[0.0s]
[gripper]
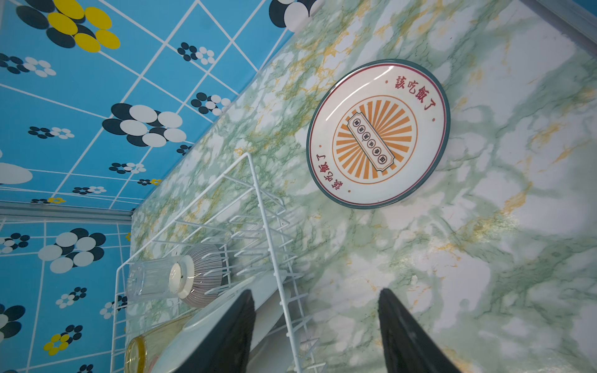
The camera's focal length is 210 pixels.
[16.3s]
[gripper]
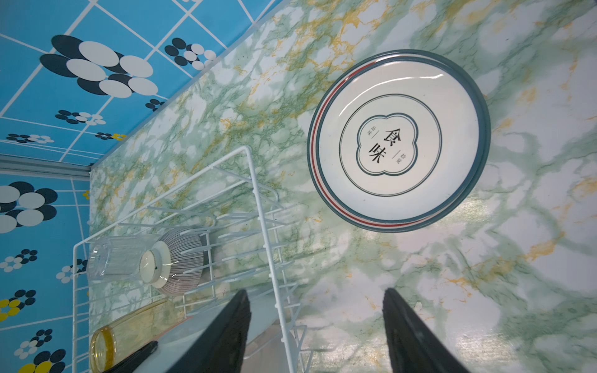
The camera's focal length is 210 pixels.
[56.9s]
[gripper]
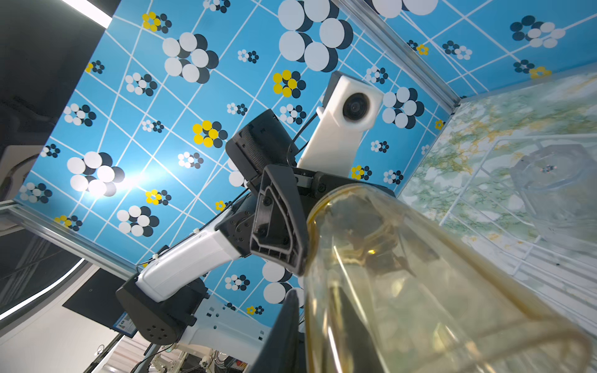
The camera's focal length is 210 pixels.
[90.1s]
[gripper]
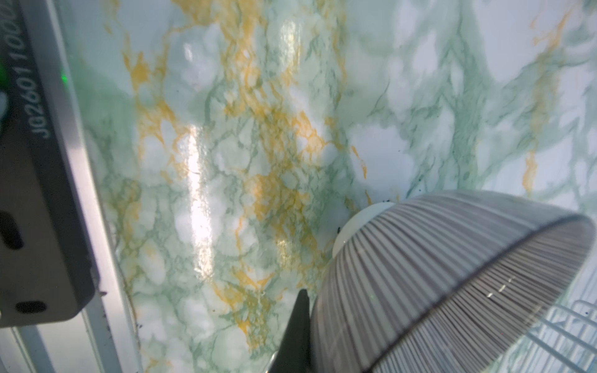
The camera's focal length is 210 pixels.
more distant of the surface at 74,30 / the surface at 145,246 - The surface at 145,246
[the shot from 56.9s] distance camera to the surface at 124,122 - 60.8 centimetres
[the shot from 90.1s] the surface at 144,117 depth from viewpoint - 8.8 centimetres
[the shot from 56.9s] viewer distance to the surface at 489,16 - 43.7 centimetres
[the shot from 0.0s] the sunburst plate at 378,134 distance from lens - 29.3 centimetres
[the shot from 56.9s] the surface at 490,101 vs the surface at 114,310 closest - The surface at 490,101
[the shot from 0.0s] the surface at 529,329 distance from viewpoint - 18.7 centimetres
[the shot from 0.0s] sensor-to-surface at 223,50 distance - 47.1 centimetres
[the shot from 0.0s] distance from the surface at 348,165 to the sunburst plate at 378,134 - 5.9 centimetres
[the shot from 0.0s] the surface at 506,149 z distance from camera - 22.0 centimetres
